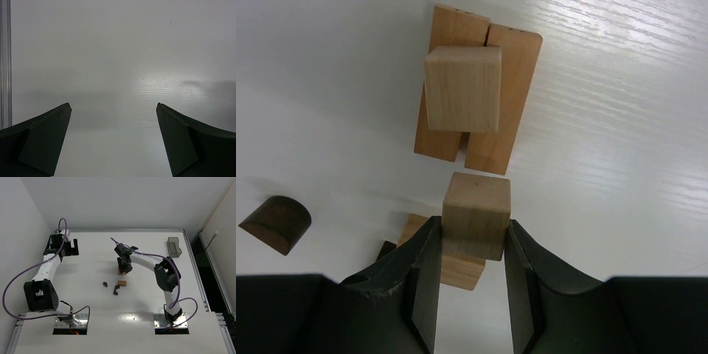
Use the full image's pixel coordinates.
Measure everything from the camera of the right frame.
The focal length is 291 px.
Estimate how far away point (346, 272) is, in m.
0.253
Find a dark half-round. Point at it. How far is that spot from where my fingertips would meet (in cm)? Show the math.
Where the fingertips would meet: pixel (471, 222), depth: about 14.9 cm
Dark half-round: pixel (276, 223), depth: about 19.2 cm
Forward = object depth - fingertip depth = 19.2 - 14.9 = 4.3 cm
Right of the fingertips: about -13.1 cm
Down from the fingertips: about 0.7 cm
Straight-line distance = sqrt(forward^2 + right^2 + down^2) = sqrt(4.3^2 + (-13.1)^2 + 0.7^2) = 13.8 cm
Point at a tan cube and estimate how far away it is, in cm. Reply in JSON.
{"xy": [462, 88], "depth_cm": 11.4}
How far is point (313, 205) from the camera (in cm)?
21.0
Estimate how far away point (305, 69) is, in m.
0.156
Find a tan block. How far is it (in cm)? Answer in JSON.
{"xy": [459, 270], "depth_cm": 19.3}
